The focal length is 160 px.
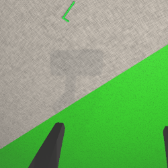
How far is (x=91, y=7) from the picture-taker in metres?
0.33

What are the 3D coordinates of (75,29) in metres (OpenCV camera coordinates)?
(-0.022, -0.124, 0.365)

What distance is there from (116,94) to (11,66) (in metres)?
1.12

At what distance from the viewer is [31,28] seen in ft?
1.23

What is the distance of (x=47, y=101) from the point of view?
1.644 feet

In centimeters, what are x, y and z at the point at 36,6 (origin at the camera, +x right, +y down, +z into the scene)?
(-11.7, -17.5, 34.3)

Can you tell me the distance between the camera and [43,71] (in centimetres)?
44.1

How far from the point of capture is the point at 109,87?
1.40 meters

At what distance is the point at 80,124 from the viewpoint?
1.72 m

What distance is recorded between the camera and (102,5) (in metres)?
0.32

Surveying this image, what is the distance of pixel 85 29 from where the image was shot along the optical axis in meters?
0.36
